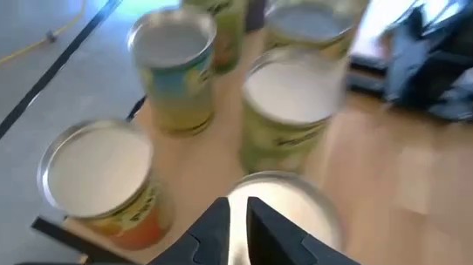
If the image is revealed gradually from the bottom up, which of the green can at pixel (x=292, y=85) or the green-and-yellow can at pixel (x=173, y=34) appears first? the green can
A point further along the ray from the orange can at pixel (x=99, y=184) past the green can at pixel (x=292, y=85) lies on which side of the green can at pixel (x=292, y=85), left or right? right
Going by the picture, should the orange can at pixel (x=99, y=184) be shifted right or left to make it less off-centre? right
For someone opposite the camera, to bring the green can at pixel (x=292, y=85) closer to the green-and-yellow can at pixel (x=173, y=34), should I say move it to your right or left? right
Counting pixel rows from the top of the image, which of the green-and-yellow can at pixel (x=173, y=34) or the green can at pixel (x=292, y=85) has the lower row index? the green-and-yellow can
